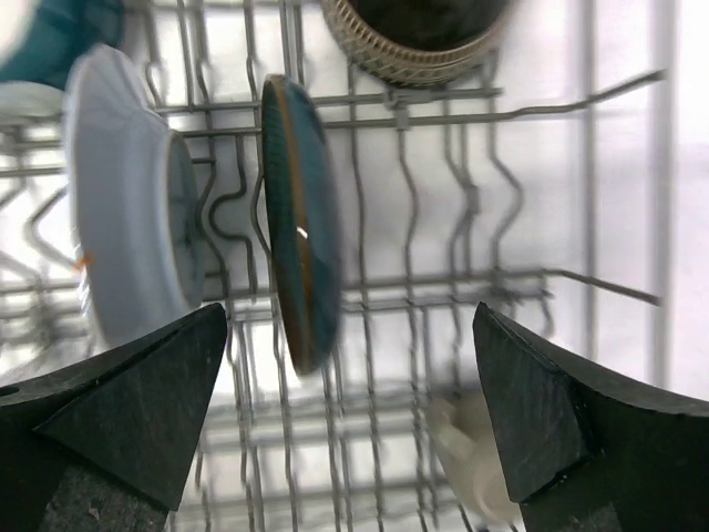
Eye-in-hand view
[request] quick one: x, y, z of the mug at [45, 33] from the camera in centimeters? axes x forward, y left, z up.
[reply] (20.4, 15.0, 10.9)
